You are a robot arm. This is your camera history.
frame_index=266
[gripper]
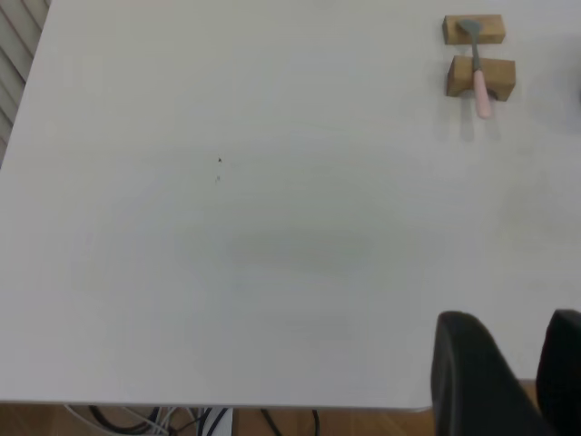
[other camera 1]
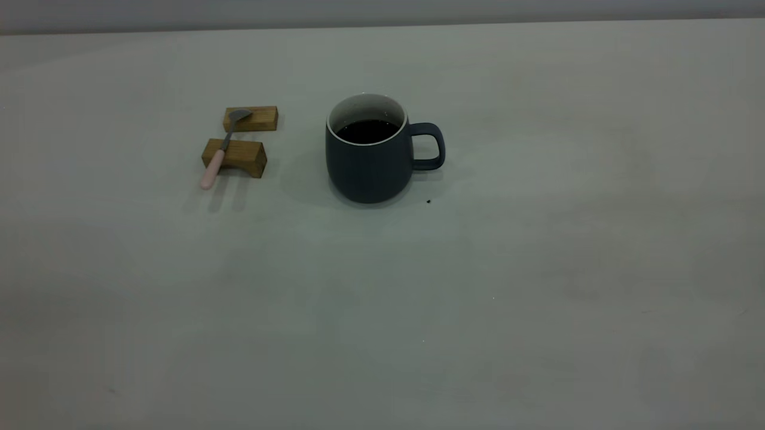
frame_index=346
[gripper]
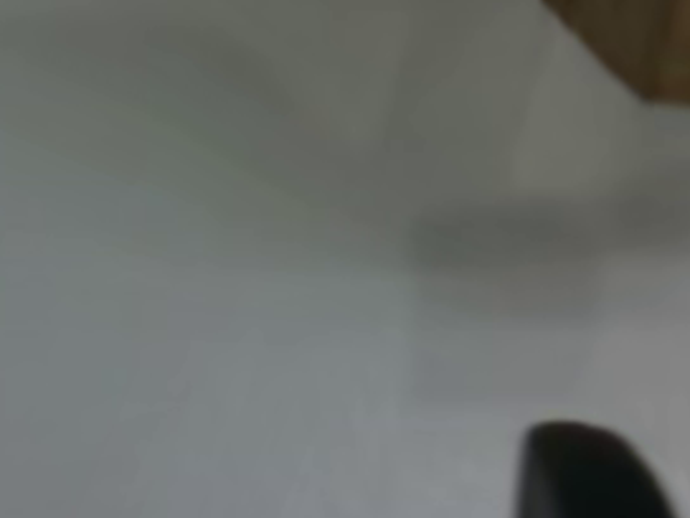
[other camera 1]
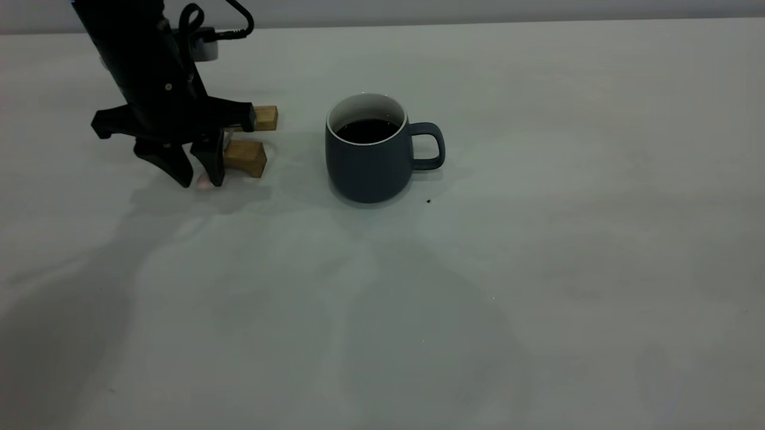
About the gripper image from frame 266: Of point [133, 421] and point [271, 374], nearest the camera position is point [271, 374].
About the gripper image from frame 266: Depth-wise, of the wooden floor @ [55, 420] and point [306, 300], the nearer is point [306, 300].
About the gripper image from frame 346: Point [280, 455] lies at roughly 7.0 inches from the camera.
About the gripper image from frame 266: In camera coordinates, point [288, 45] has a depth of 25.2 inches.
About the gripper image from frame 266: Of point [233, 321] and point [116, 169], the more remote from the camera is point [116, 169].
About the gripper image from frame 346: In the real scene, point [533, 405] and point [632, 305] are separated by 0.6 inches, point to point.
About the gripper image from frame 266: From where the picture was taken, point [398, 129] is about 23.0 inches away.
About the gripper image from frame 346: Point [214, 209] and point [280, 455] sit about 1.2 inches from each other.
